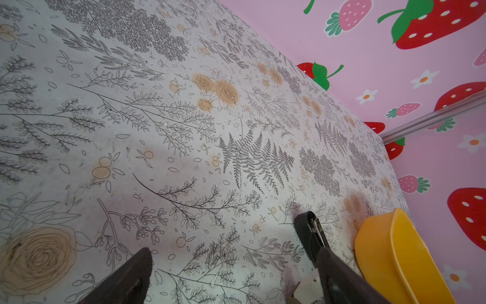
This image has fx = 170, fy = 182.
If the gripper's shell got scuffed by the black stapler at pixel column 307, row 232, which side, right or left in the camera's view, would the scuff least likely be on?
1. left
2. right
1. left
Suppose a fan blew on the yellow tray at pixel column 381, row 249 from the side that faces away from the centre of the picture. Which way would it get pushed, right or left?
1. left
2. right
1. left
